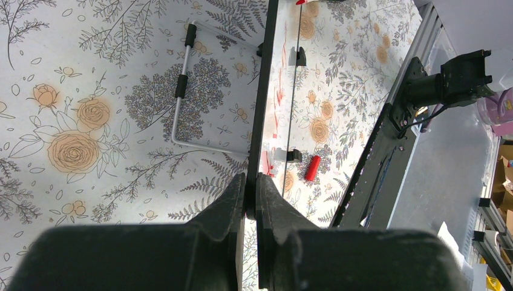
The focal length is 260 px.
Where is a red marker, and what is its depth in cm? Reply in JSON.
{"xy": [316, 160], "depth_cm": 40.2}
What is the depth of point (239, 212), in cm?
9.0
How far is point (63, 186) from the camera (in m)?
0.23
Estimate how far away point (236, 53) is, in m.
0.34
